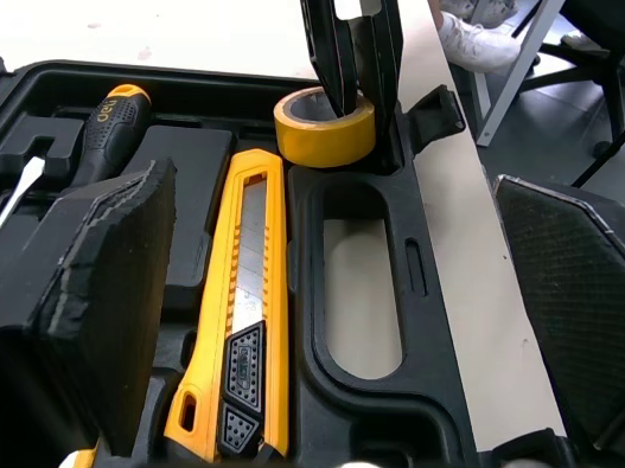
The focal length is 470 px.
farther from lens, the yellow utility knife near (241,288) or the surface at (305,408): the yellow utility knife near (241,288)
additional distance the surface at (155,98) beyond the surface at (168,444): 10 cm
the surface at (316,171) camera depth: 19 cm
